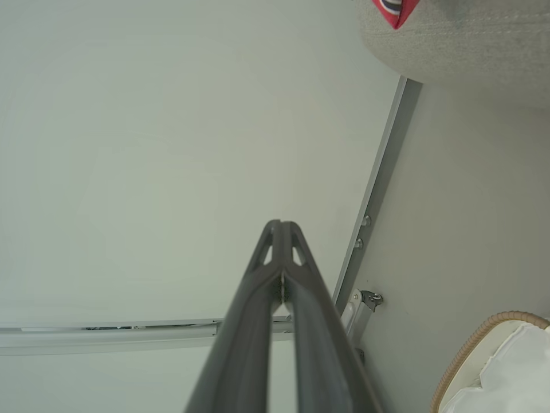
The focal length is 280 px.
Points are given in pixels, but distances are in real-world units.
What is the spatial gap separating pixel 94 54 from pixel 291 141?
18.40 inches

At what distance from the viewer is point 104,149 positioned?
0.655 meters

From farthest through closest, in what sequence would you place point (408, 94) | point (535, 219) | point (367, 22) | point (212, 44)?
point (408, 94), point (212, 44), point (535, 219), point (367, 22)

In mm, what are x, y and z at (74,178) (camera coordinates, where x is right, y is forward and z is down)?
(-491, 677, -68)

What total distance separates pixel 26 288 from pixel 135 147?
0.586 m

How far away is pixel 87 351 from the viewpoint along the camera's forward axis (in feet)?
2.571

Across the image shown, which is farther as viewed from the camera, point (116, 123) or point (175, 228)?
point (175, 228)

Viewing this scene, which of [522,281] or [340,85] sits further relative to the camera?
[340,85]

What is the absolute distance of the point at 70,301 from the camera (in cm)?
86.8

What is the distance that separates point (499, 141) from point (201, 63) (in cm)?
60.6

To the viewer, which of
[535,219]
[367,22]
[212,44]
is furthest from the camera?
[212,44]

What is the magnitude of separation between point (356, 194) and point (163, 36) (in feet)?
2.022

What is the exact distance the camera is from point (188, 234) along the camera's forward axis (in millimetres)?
807

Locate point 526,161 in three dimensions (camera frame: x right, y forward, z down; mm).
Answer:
(420, 461, -75)

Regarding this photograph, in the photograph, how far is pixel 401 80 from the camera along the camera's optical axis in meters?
0.673

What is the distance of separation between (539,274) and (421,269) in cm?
27.2

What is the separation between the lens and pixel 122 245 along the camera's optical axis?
0.792 m

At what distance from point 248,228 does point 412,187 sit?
18.10 inches

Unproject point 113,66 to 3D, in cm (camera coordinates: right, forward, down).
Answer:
(-34.0, 58.0, -29.4)

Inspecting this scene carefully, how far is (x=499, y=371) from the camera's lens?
1.247 ft

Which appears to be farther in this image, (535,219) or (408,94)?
(408,94)

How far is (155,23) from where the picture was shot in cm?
55.4

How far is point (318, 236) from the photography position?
877mm
